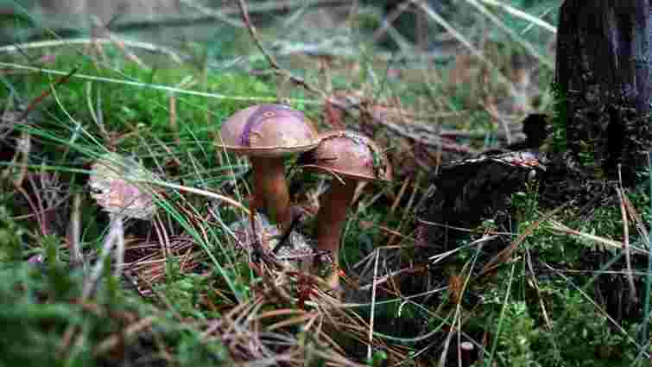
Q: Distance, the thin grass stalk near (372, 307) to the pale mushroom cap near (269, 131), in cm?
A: Approximately 10.1 cm.
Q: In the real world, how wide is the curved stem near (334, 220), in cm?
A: I'd estimate 1.6 cm.
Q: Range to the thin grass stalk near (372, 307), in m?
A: About 0.306 m from the camera.
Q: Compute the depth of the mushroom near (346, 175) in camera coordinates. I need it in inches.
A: About 12.4 in from the camera.
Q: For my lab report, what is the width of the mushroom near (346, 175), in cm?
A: Roughly 4.9 cm.
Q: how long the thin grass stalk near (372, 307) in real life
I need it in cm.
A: 5.2 cm, roughly.
